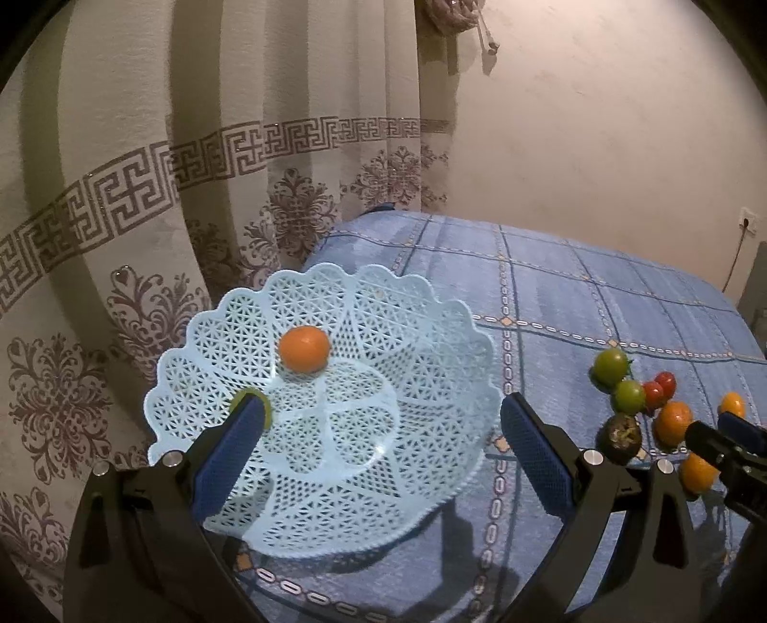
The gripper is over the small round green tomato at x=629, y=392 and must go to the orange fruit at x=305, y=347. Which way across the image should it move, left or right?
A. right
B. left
B.
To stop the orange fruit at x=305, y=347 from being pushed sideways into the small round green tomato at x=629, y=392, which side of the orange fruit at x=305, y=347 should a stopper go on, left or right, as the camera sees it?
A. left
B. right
B.
